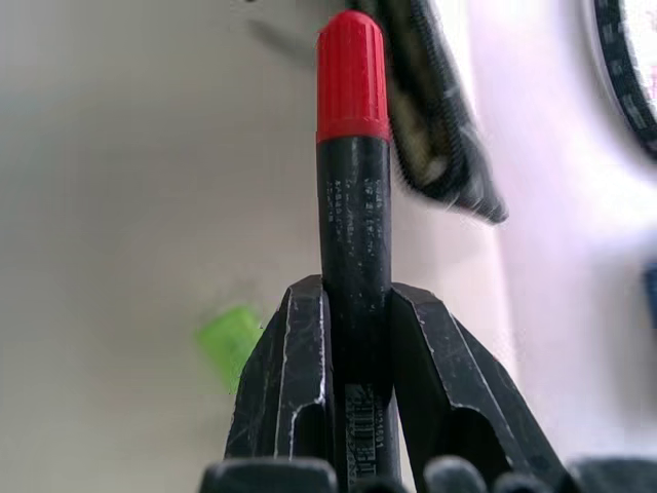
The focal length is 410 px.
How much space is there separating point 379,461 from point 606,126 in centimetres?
36.7

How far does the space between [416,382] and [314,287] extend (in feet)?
0.098

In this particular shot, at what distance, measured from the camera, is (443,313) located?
0.077m

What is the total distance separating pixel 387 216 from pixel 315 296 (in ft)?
0.081

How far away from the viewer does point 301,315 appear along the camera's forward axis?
74 mm

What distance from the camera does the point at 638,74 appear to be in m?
0.327

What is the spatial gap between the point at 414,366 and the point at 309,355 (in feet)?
0.064

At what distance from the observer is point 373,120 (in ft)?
0.290

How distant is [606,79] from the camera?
1.122 ft

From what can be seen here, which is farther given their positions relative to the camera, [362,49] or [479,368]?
[362,49]

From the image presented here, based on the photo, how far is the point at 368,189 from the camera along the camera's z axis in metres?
0.087

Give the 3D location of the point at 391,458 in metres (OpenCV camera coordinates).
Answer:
(0.014, 0.044, 0.083)

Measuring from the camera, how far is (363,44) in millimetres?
90

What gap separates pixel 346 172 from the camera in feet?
0.286

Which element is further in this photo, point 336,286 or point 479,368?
point 336,286

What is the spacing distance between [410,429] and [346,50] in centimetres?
7.9

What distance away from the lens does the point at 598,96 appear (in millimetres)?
334

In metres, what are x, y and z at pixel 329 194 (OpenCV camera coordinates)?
(0.001, -0.011, 0.089)

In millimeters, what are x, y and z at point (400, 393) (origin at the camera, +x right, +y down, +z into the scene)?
(15, 29, 79)
